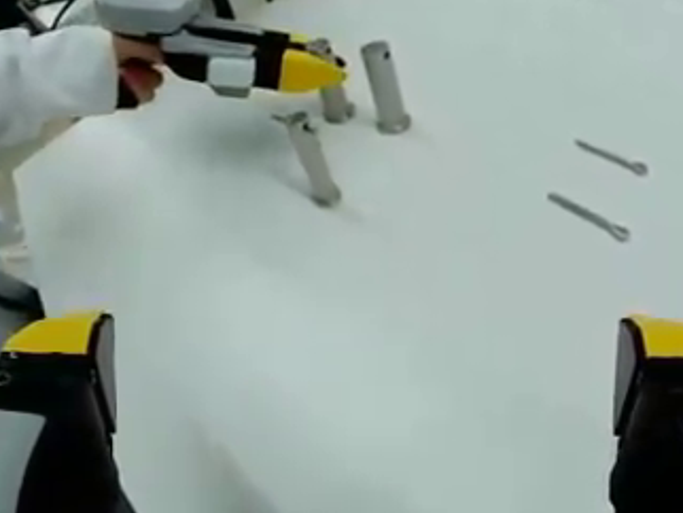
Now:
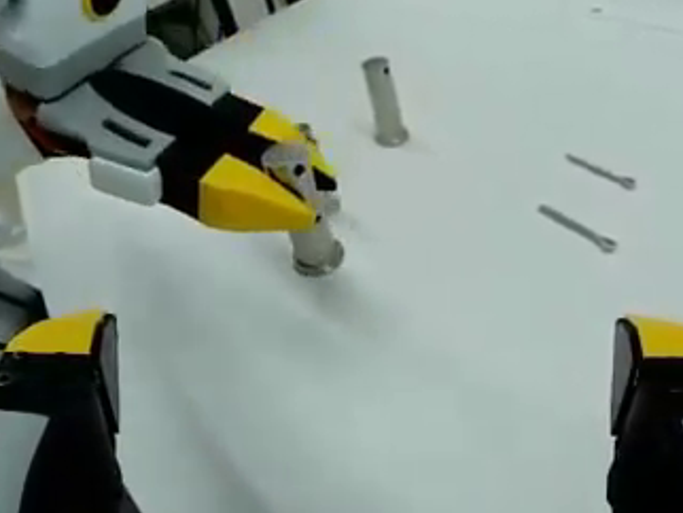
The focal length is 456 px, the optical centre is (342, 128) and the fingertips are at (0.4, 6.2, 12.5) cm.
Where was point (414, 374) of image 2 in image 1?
[420, 369]
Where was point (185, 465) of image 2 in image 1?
[183, 463]
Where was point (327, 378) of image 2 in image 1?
[326, 371]
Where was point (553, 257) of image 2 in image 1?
[561, 247]
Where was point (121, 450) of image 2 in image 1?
[117, 450]
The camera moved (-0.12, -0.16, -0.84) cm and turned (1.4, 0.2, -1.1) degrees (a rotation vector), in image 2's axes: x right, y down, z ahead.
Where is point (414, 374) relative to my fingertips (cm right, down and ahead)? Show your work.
Same point in image 1: (420, 369)
Lens distortion: too large to triangulate
Depth by eye ≈ 18.2 cm
Right of the camera ≈ 3.2 cm
Down from the camera ≈ 11.0 cm
Offset = (right, down, depth) − fingertips = (3.2, 11.0, 18.2) − (0.4, 6.2, 12.5) = (2.8, 4.8, 5.7) cm
Would the fingertips close on that exact spot? no
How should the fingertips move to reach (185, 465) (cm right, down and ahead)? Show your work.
Same point in image 1: (183, 463)
Lens distortion: large, but it has little effect on this depth
Corrected for the turn = (183, 463) rotated by (-1.4, -0.2, 1.1) degrees = (172, 478)
Parallax in x = 172 − 185 = -13 px
Pixels from centre = 172 − 342 = -170 px
Depth = (focal length × move right − pixels from centre × move ahead) / parallax = (456 × (-0.12) − (-170) × (-0.84)) / (-13) = (-54.72 − 142.8) / (-13) = -197.52 / (-13) = 15.2 cm
Right of the camera ≈ -6.9 cm
Down from the camera ≈ 14.9 cm
Offset = (right, down, depth) − fingertips = (-6.9, 14.9, 15.2) − (0.4, 6.2, 12.5) = (-7.3, 8.7, 2.7) cm
Would the fingertips close on that exact spot? no
